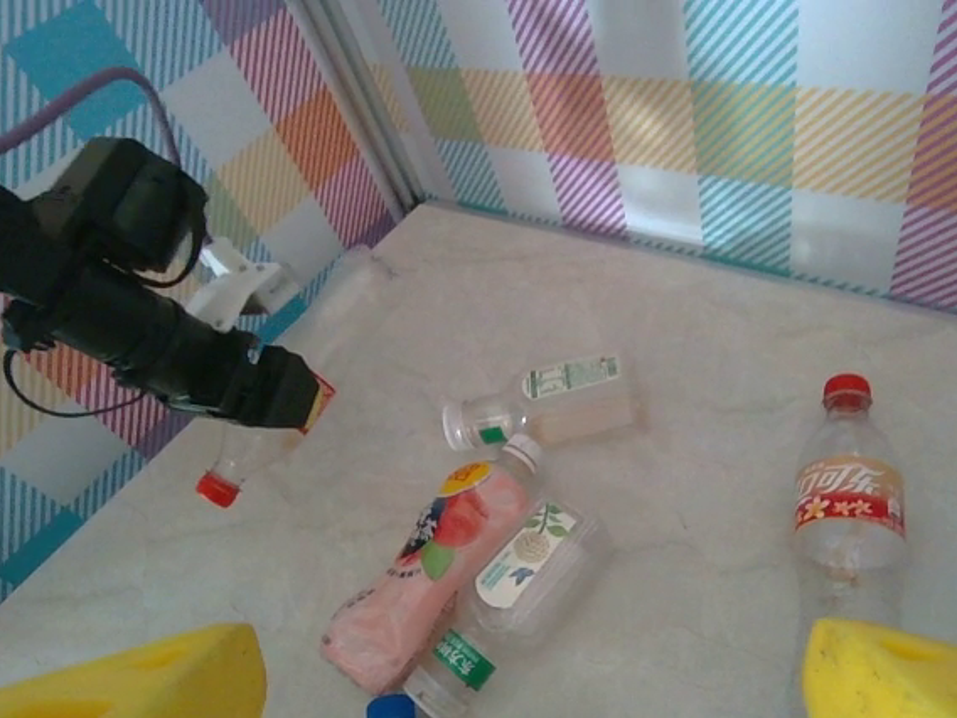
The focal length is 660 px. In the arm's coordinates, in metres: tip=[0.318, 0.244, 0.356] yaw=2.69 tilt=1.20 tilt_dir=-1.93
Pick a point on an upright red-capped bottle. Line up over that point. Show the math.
Upright red-capped bottle: pixel (850, 496)
Spot straight below the gripper: below the picture
Error right in the picture ≈ 0.127 m
Error up in the picture ≈ 0.184 m
Picture right, in the arm's axes = (cos(yaw), sin(yaw)) = (cos(2.69), sin(2.69)) = (-0.900, 0.436)
Picture up, in the arm's axes = (-sin(yaw), cos(yaw)) = (-0.436, -0.900)
Move = error right * picture right + error up * picture up = 0.127 * (-0.900, 0.436) + 0.184 * (-0.436, -0.900) = (-0.195, -0.110) m
New position = tip + move = (0.318, 0.244) + (-0.195, -0.110) = (0.123, 0.134) m
Length of the move = sqrt((-0.195)^2 + (-0.110)^2) = 0.224 m
Lined up before the move (within 0.02 m)? 0.224 >= 0.02, so no
